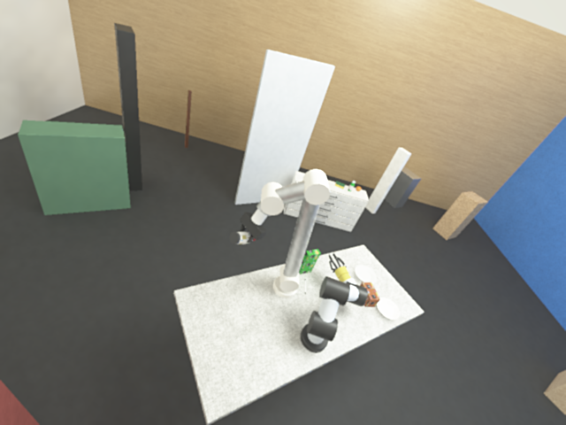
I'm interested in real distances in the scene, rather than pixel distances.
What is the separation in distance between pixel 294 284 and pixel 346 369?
1.004m

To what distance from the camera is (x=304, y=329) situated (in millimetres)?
1334

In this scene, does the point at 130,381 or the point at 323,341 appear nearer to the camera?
the point at 323,341

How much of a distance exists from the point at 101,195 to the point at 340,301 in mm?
2276

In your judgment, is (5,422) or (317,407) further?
(317,407)

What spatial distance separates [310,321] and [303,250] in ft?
1.101

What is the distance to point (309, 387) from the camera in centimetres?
179.5

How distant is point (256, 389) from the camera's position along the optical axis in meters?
1.107

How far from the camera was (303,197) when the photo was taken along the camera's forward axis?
3.690ft

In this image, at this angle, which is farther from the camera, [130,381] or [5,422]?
[130,381]

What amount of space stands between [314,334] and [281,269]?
15.11 inches

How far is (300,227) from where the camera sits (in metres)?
1.218

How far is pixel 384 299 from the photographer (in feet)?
5.434

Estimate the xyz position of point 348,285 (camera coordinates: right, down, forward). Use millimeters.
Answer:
(304, 341, 1258)

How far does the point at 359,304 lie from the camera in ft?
4.696

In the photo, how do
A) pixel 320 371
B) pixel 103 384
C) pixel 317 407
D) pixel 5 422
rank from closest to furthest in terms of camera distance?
1. pixel 5 422
2. pixel 103 384
3. pixel 317 407
4. pixel 320 371

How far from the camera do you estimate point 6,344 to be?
1.531 metres

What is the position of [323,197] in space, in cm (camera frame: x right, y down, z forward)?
(16.3, -6.3, 108.7)

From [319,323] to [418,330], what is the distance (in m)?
1.678

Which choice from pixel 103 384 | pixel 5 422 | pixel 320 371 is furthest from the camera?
pixel 320 371

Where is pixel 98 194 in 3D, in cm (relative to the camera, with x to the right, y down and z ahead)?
(-162.6, -16.0, 237.2)

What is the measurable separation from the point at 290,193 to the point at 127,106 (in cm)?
195.6

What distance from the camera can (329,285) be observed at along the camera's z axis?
123.3 cm
